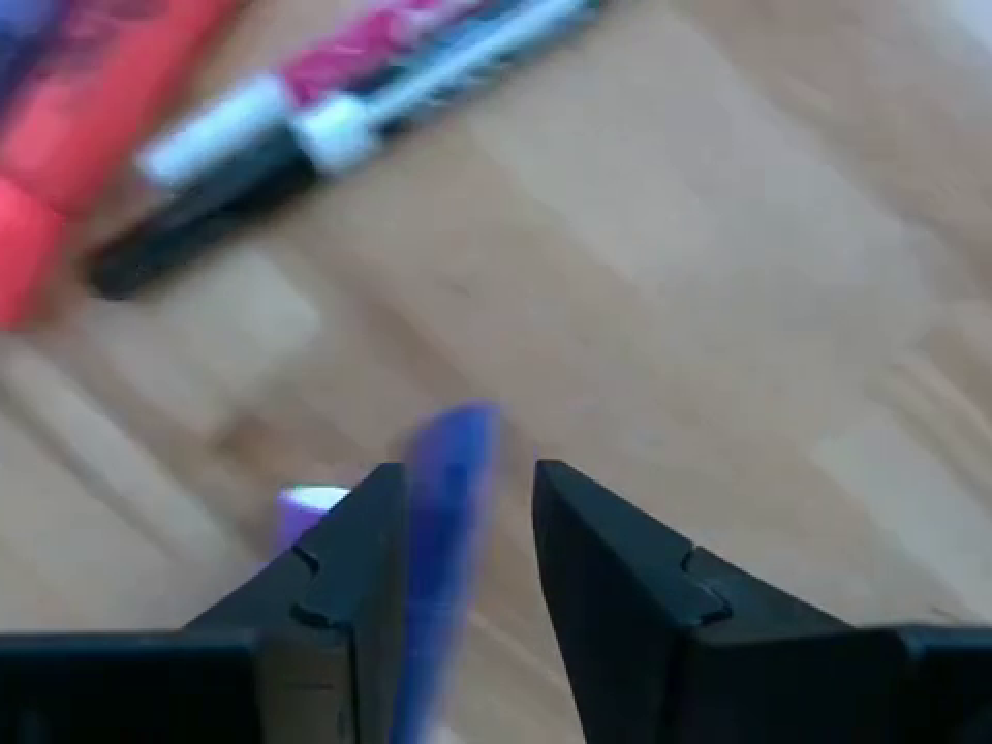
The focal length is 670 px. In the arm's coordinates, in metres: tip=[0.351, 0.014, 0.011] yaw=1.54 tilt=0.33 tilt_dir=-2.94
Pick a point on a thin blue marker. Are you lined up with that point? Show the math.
Thin blue marker: pixel (447, 542)
Where the gripper would land: (477, 466)
Gap right in the picture ~ -0.007 m
Gap up in the picture ~ -0.014 m
Picture right, in the arm's axes = (cos(yaw), sin(yaw)) = (cos(1.54), sin(1.54)) = (0.031, 1.000)
Picture up, in the arm's axes = (-sin(yaw), cos(yaw)) = (-1.000, 0.031)
Move = gap right * picture right + gap up * picture up = -0.007 * (0.031, 1.000) + (-0.014) * (-1.000, 0.031) = (0.014, -0.007) m
Goal = tip + move = (0.351, 0.014) + (0.014, -0.007) = (0.365, 0.007) m
Length of the move = sqrt(0.014**2 + (-0.007)**2) = 0.016 m
Lined up (within 0.02 m)? 0.016 < 0.02, so yes
